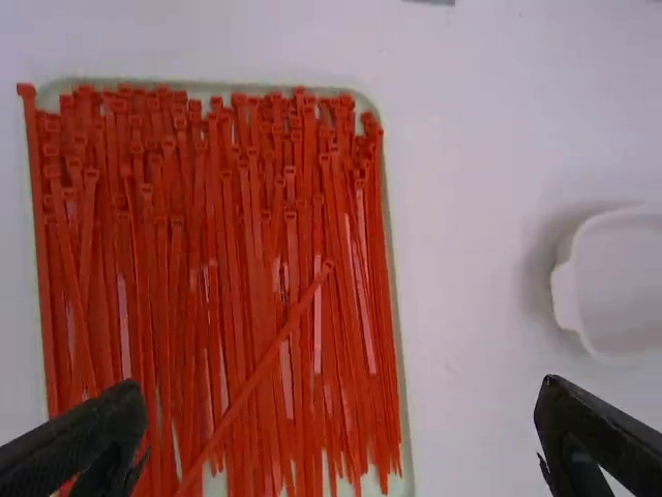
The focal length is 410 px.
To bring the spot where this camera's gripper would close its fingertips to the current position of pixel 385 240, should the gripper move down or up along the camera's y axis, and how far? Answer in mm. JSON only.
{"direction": "up", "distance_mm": 44}

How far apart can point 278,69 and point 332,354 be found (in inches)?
9.43

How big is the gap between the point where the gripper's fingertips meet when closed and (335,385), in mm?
247

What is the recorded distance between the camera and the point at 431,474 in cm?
35.9

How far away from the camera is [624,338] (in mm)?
424

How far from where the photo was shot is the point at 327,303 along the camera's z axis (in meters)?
0.331

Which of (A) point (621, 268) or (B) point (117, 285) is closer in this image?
(B) point (117, 285)

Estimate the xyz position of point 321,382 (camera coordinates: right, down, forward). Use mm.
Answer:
(-15, 105, 326)

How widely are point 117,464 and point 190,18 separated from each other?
13.21 inches

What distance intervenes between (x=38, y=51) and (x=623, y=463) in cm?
38.2

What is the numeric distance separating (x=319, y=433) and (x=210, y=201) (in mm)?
202

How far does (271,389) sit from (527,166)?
0.325 m

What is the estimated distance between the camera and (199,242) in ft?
0.985

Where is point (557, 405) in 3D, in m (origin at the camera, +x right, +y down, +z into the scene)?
(0.046, 0.033, 0.086)

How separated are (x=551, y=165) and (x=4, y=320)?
19.24 inches

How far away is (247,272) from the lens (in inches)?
12.19

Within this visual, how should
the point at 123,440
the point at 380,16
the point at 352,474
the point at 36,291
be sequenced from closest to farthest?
the point at 123,440 < the point at 36,291 < the point at 352,474 < the point at 380,16

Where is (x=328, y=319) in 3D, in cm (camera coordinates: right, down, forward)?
(-0.9, 5.5, 33.0)

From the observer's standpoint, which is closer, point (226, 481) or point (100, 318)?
point (100, 318)

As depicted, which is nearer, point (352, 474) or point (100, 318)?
point (100, 318)

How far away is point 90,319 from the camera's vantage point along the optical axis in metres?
0.278

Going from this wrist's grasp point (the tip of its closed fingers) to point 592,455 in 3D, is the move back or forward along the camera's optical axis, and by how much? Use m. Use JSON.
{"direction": "back", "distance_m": 0.020}

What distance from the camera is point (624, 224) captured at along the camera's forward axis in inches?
16.74

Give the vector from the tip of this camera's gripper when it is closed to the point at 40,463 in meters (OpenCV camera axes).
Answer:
(-0.047, -0.002, -0.033)

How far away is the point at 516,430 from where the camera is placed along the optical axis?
1.272 feet

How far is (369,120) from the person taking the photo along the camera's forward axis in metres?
0.347

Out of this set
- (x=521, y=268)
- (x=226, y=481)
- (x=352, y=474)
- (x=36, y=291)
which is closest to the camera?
(x=36, y=291)
